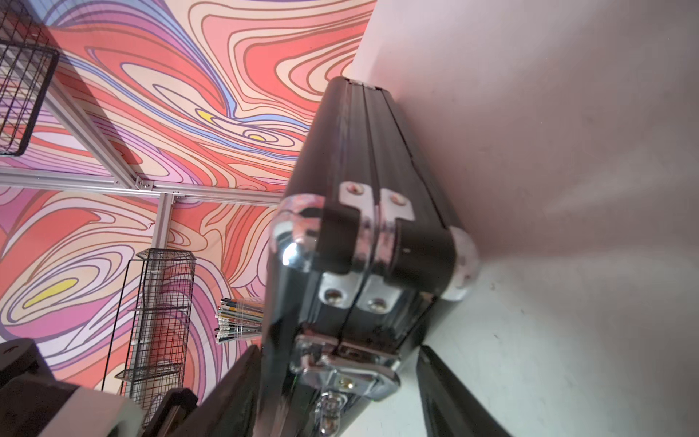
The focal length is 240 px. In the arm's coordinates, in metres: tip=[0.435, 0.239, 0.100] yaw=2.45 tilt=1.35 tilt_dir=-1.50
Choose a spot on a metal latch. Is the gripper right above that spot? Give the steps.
Metal latch: pixel (339, 368)
Spot straight below the gripper: (340, 358)
Error right in the image ≈ 0.009 m
Error up in the image ≈ -0.002 m
Image right, in the arm's axes = (cos(yaw), sin(yaw)) = (cos(2.45), sin(2.45)) = (-0.770, 0.638)
Image up, in the arm's axes = (-sin(yaw), cos(yaw)) = (-0.638, -0.770)
Move = error right × image right + error up × image up = 0.009 × (-0.770, 0.638) + (-0.002) × (-0.638, -0.770) = (-0.006, 0.007) m
Goal = tip + move = (0.435, 0.239) + (-0.006, 0.007) = (0.429, 0.246) m
Length of the move = √((-0.006)² + 0.007²) = 0.009 m
Lined up (within 0.02 m)? 0.009 < 0.02, so yes
